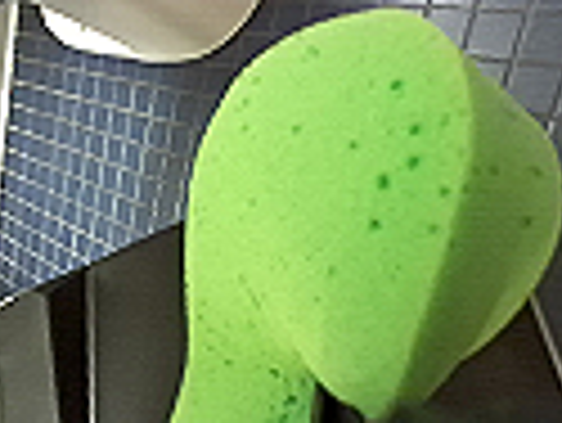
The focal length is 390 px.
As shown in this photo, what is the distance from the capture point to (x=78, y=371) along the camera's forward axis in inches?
16.10

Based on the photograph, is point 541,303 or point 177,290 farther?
point 177,290

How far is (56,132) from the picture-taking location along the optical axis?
829mm

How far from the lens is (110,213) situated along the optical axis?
0.76 metres

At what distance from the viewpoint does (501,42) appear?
43.4cm

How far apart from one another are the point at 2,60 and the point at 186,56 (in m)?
0.56

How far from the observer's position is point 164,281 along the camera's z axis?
0.38 m

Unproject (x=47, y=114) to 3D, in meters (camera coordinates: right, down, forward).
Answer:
(-0.502, -0.208, 0.843)

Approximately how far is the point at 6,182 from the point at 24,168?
84 mm

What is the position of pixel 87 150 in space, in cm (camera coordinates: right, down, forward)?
(-38.5, -12.1, 78.1)

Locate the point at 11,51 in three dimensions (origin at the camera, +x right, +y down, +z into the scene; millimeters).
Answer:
(-621, -368, 902)

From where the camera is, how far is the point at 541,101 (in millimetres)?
412

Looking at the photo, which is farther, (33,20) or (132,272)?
(33,20)

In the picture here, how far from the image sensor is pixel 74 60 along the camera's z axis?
0.79 meters

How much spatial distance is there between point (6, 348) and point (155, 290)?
0.21m

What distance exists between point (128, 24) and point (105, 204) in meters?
0.36

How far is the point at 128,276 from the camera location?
15.99 inches

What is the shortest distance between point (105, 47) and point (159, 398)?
618 millimetres

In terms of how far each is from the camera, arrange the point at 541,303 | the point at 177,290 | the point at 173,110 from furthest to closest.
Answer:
the point at 173,110, the point at 177,290, the point at 541,303

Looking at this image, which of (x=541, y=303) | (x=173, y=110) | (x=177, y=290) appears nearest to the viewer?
(x=541, y=303)

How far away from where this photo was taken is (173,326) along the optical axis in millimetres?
362

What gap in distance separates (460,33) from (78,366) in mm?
562

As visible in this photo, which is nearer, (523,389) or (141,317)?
(523,389)
